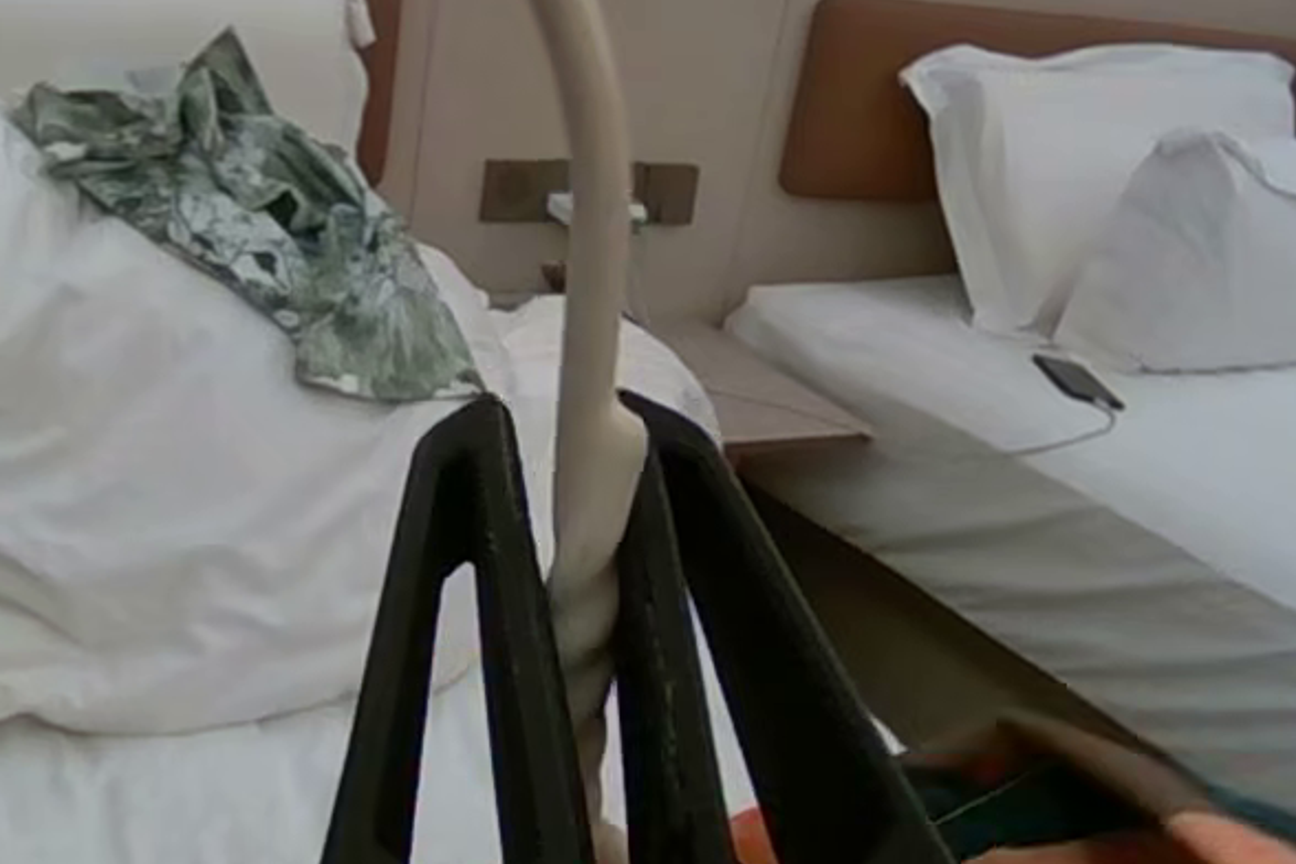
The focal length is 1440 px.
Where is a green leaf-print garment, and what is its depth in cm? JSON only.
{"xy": [192, 162], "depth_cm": 104.8}
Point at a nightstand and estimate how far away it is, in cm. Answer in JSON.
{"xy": [770, 415], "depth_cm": 187.6}
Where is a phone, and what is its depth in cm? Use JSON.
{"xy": [1063, 371], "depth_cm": 188.6}
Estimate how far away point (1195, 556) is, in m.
1.50
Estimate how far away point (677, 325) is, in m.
2.17
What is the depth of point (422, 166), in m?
1.93
